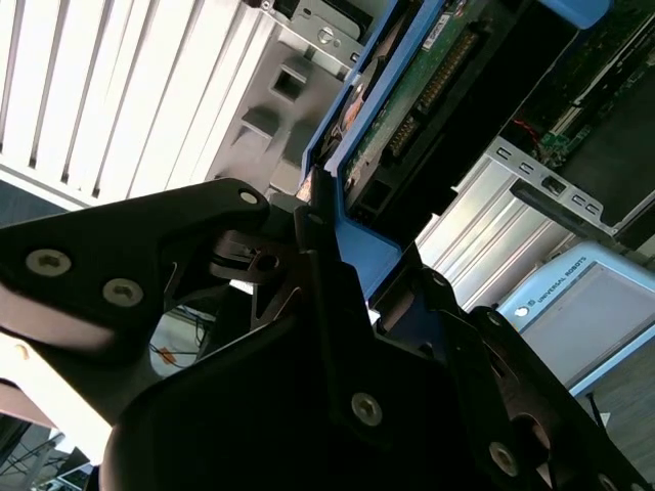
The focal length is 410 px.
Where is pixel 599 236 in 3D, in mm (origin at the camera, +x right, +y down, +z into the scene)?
(237, -5, 349)

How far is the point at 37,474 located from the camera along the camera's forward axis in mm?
2081

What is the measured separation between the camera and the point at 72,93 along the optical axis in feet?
1.484

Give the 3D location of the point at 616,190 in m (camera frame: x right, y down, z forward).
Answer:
(0.256, -0.046, 0.353)

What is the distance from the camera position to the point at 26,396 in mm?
77

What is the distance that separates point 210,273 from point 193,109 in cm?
40.7

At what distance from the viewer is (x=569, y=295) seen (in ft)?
1.742

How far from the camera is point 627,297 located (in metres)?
0.535

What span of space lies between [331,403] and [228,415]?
16 mm

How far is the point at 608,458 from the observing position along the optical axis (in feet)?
0.286

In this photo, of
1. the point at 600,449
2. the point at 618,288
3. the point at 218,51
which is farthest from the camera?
the point at 618,288

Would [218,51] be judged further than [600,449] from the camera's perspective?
Yes

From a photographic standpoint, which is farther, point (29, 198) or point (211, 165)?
point (29, 198)

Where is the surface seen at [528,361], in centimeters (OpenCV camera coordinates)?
(5.5, 3.2, 10.9)

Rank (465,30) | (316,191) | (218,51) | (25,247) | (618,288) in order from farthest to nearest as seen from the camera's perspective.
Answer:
(618,288) > (218,51) > (316,191) > (465,30) > (25,247)

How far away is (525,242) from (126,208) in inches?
21.22

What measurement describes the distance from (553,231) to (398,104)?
18.70 inches

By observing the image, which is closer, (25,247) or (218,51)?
(25,247)

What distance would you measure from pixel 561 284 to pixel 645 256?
0.132 meters

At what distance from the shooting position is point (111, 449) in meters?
0.053

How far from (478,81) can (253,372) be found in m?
0.096

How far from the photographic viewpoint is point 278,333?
0.263 feet

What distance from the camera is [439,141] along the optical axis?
120 mm
